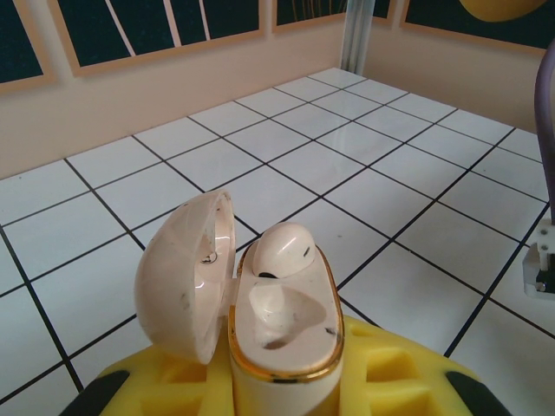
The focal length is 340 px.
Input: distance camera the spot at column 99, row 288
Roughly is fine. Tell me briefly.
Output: Maybe 31cm.
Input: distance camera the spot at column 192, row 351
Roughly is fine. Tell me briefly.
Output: Maybe 6cm.
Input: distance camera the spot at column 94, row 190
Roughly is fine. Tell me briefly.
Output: Maybe 42cm.
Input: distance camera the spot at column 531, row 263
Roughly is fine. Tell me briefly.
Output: Maybe 20cm.
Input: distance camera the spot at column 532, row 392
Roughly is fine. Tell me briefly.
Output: Maybe 25cm.
